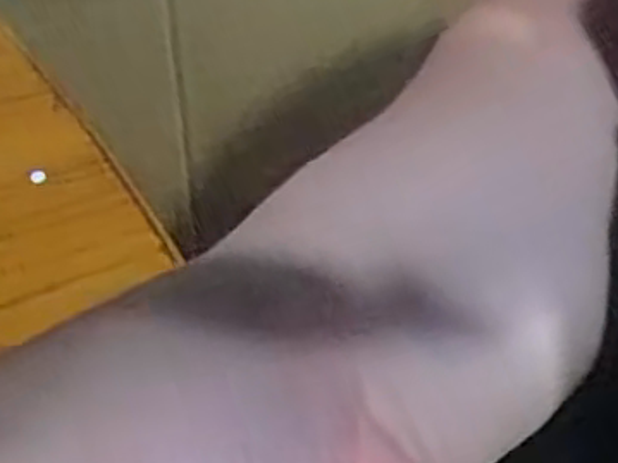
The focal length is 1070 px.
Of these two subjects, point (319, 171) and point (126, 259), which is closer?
point (319, 171)

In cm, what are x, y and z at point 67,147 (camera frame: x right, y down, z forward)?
(-8.3, -2.9, 37.0)

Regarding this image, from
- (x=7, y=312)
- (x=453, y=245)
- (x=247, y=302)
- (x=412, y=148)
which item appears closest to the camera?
(x=247, y=302)

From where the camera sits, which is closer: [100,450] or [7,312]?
[100,450]

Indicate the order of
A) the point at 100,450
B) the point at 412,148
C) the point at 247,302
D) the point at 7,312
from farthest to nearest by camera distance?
1. the point at 7,312
2. the point at 412,148
3. the point at 247,302
4. the point at 100,450

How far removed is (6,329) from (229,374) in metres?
0.187

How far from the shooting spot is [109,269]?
34.7cm

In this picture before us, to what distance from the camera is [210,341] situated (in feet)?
0.565

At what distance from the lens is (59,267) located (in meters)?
0.347

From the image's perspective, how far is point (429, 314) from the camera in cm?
21.0

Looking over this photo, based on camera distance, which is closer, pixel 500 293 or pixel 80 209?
pixel 500 293

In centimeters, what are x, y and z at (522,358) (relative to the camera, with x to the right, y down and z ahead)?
(4.7, 2.8, 23.6)

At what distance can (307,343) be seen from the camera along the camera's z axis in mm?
182

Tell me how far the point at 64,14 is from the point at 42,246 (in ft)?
0.685

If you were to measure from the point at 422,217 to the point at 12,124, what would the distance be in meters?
0.196

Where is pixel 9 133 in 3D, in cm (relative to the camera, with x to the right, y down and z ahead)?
(-10.6, -3.5, 37.6)

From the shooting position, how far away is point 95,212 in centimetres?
35.8

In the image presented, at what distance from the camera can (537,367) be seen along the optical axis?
23.9 cm

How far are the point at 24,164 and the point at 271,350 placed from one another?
21.7 cm

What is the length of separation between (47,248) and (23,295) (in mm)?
18

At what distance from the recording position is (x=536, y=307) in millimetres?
239

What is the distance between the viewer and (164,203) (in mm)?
601

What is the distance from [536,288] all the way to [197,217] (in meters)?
0.389
